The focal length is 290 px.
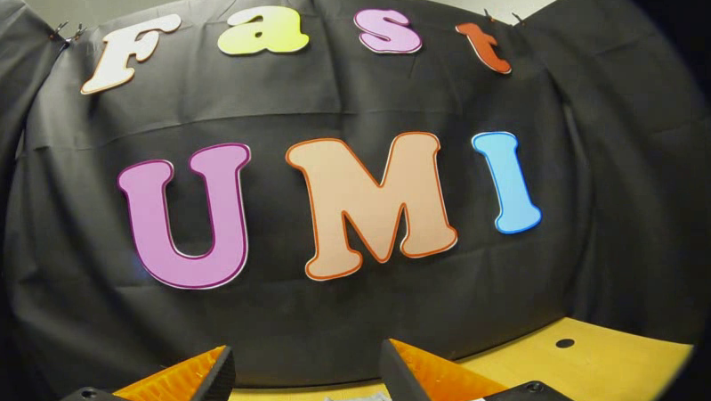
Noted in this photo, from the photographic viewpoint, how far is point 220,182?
490 millimetres

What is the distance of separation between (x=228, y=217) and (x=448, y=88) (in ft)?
2.108

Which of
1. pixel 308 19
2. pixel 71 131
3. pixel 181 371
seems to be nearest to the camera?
pixel 181 371

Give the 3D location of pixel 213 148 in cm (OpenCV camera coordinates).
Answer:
(-26.8, -11.9, 48.9)

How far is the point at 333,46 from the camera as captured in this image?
629 millimetres

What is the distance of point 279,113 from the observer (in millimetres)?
565

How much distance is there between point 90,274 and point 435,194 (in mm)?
814

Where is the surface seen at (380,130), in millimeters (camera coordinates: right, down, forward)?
(58, -174, 609)

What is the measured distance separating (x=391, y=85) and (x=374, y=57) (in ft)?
0.347

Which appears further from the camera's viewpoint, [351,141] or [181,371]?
[351,141]

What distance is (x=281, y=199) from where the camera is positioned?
1.758 feet

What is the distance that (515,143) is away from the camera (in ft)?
2.185

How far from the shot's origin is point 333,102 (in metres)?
0.598

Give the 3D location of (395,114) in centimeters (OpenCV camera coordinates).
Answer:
(9.7, -22.3, 62.7)

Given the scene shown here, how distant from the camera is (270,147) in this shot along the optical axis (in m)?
0.547

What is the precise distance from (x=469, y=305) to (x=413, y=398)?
59.4 centimetres

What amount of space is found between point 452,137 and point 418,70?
0.222 metres

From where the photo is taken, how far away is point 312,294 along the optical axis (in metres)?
0.529

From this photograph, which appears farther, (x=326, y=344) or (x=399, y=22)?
(x=399, y=22)

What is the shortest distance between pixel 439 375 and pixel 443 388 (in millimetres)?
12

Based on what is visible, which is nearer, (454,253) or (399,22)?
(454,253)

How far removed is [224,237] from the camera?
491 mm

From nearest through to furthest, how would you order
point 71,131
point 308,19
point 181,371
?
point 181,371 < point 71,131 < point 308,19
